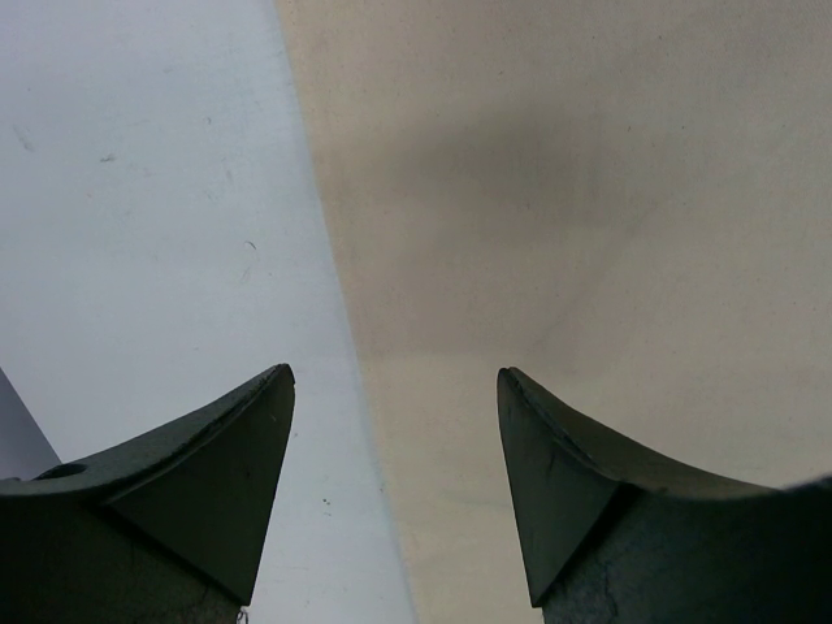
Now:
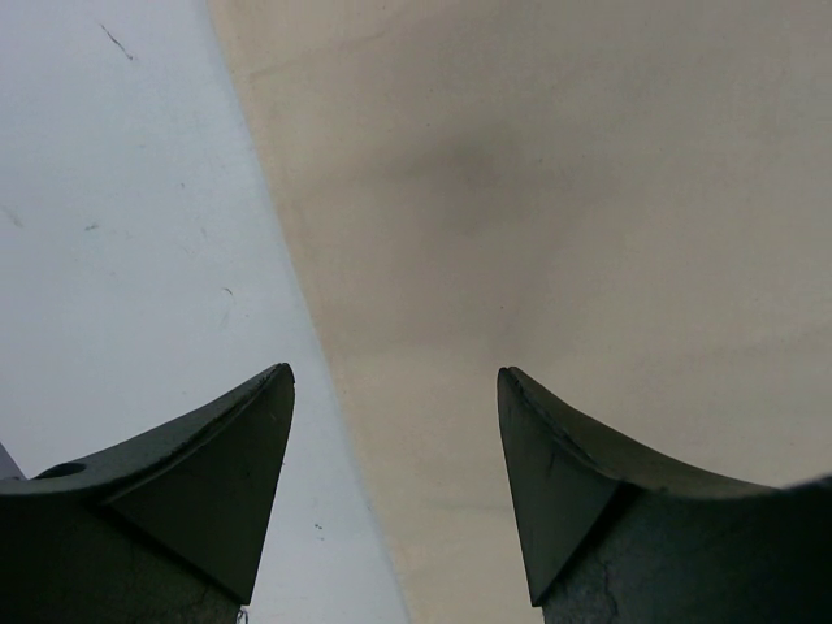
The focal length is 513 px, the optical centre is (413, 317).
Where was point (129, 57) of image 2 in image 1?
out of view
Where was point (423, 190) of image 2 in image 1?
[484, 151]
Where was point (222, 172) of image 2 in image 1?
[255, 108]
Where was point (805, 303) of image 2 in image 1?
out of view
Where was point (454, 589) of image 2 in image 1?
[462, 582]
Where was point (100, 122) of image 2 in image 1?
[121, 37]
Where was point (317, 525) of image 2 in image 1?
[326, 501]
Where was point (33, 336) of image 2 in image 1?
[42, 271]
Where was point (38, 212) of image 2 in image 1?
[50, 136]
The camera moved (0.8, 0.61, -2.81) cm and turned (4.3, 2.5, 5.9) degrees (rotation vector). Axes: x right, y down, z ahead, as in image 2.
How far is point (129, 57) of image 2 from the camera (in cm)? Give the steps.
Match in image 1: out of view, so can't triangulate
Depth by eye ≈ 21.4 cm
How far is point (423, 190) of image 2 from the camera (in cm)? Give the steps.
Match in image 1: (484, 151)
Lens distortion: small
With the camera's turn undone = (484, 151) rotated by (-4.3, -2.5, -5.9) degrees = (445, 188)
Disparity in x = 445 - 423 = 22 px
Pixels from centre = 445 - 413 = 32 px
Depth = (focal length × move right - pixels from centre × move ahead) / disparity = (513 × 0.8 - 32 × (-2.81)) / 22 = (410.4 - (-89.92)) / 22 = 500.32 / 22 = 22.7 cm
